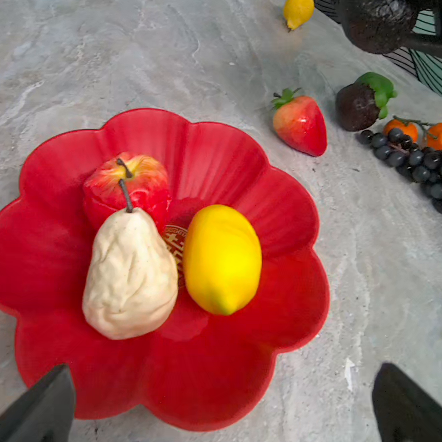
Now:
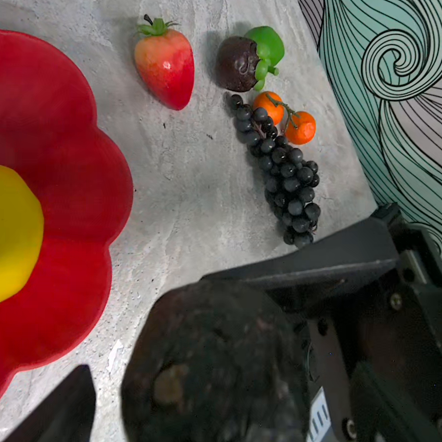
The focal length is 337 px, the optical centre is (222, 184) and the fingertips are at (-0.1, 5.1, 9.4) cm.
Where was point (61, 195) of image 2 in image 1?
[260, 224]
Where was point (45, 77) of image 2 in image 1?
[224, 146]
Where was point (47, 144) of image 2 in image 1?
[237, 194]
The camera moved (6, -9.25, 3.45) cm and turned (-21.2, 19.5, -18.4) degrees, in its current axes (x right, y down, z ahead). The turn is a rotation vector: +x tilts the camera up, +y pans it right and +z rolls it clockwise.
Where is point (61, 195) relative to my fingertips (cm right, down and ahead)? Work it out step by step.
Match in image 1: (260, 224)
Lens distortion: small
With the camera's turn undone = (260, 224) rotated by (21.2, -19.5, 18.4) degrees = (150, 89)
Disparity in y = 89 − 195 = -106 px
Pixels from centre = 89 − 184 = -95 px
Depth = (focal length × move down − pixels from centre × move ahead) ÷ disparity = (337 × (-9.25) − (-95) × 3.45) ÷ (-106) = (-3117.25 − (-327.75)) ÷ (-106) = -2789.5 ÷ (-106) = 26.3 cm
Right of the camera ≈ -12.6 cm
Down from the camera ≈ 0.7 cm
Offset = (right, down, depth) − fingertips = (-12.6, 0.7, 26.3) − (-0.1, 5.1, 9.4) = (-12.5, -4.4, 16.9) cm
Between the fingers? no
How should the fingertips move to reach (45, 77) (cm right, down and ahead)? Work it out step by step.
Match in image 1: (224, 146)
Lens distortion: small
With the camera's turn undone = (224, 146) rotated by (21.2, -19.5, 18.4) degrees = (136, -15)
Disparity in y = -15 − 77 = -92 px
Pixels from centre = -15 − 184 = -199 px
Depth = (focal length × move down − pixels from centre × move ahead) ÷ disparity = (337 × (-9.25) − (-199) × 3.45) ÷ (-92) = (-3117.25 − (-686.55)) ÷ (-92) = -2430.7 ÷ (-92) = 26.4 cm
Right of the camera ≈ -13.9 cm
Down from the camera ≈ -7.9 cm
Offset = (right, down, depth) − fingertips = (-13.9, -7.9, 26.4) − (-0.1, 5.1, 9.4) = (-13.8, -13.0, 17.0) cm
Between the fingers? no
